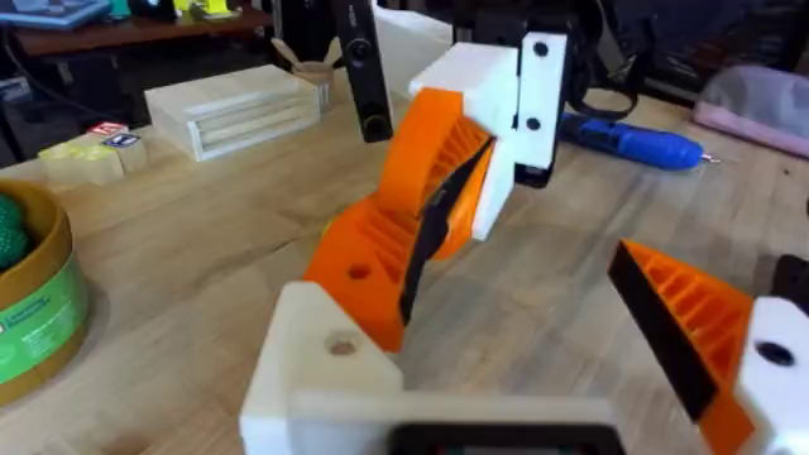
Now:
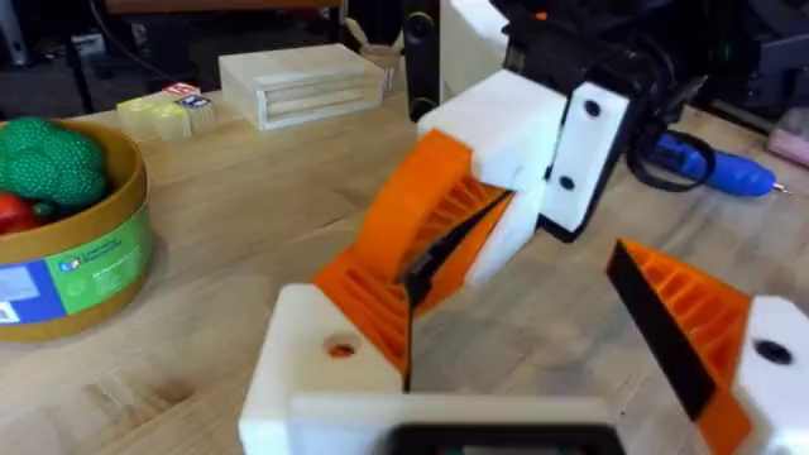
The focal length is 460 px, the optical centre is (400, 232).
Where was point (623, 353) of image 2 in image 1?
[580, 337]
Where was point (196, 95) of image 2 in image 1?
[124, 133]
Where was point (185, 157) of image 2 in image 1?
[119, 198]
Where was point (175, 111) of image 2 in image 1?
[102, 153]
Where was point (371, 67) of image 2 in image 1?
[304, 85]
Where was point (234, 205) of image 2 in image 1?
[176, 242]
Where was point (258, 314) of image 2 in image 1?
[210, 352]
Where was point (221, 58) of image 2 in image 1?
[147, 93]
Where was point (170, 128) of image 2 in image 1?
[99, 170]
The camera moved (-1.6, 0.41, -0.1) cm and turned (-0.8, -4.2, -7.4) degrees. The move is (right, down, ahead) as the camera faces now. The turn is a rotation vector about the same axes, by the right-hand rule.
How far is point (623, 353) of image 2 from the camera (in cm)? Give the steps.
Same point in image 1: (580, 337)
Lens distortion: small
Corrected for the turn = (580, 337) rotated by (0.8, 4.2, 7.4) degrees = (604, 359)
Parallax in x = 604 − 623 = -19 px
Pixels from centre = 604 − 400 = 204 px
Depth = (focal length × move right − pixels from centre × move ahead) / parallax = (460 × (-1.6) − 204 × (-0.1)) / (-19) = (-736 − (-20.4)) / (-19) = -715.6 / (-19) = 37.7 cm
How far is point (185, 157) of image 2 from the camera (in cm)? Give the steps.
Same point in image 1: (119, 198)
Lens distortion: small
Corrected for the turn = (119, 198) rotated by (0.8, 4.2, 7.4) degrees = (170, 161)
Parallax in x = 170 − 185 = -15 px
Pixels from centre = 170 − 400 = -230 px
Depth = (focal length × move right − pixels from centre × move ahead) / parallax = (460 × (-1.6) − (-230) × (-0.1)) / (-15) = (-736 − 23) / (-15) = -759 / (-15) = 50.6 cm
